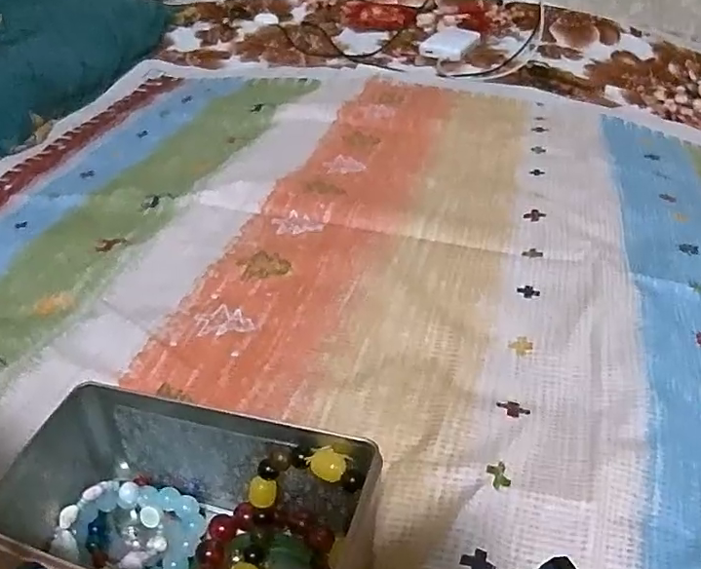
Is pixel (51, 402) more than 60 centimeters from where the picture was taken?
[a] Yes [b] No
[b]
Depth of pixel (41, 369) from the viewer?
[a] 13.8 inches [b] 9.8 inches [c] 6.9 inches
[a]
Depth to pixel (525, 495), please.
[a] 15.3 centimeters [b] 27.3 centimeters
[b]
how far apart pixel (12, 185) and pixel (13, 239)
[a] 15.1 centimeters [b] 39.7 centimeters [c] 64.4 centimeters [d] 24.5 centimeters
[a]
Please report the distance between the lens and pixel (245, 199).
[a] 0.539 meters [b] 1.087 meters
[a]
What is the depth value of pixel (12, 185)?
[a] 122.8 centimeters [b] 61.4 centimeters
[b]
